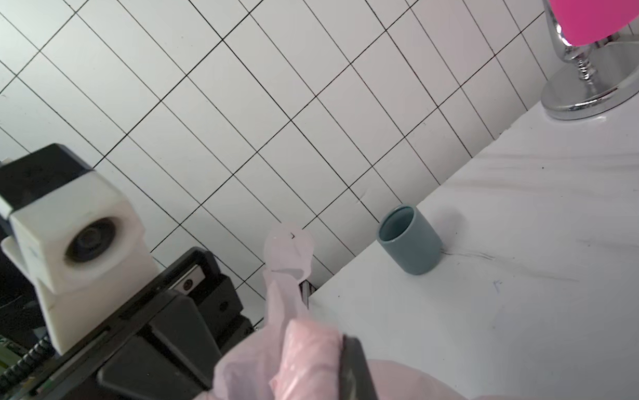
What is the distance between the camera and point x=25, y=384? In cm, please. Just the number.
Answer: 17.3
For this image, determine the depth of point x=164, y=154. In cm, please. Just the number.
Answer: 62.6
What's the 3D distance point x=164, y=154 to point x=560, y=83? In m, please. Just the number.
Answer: 0.690
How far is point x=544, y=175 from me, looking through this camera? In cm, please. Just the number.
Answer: 47.6
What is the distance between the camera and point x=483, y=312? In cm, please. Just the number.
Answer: 41.3
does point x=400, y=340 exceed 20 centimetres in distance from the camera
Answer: yes
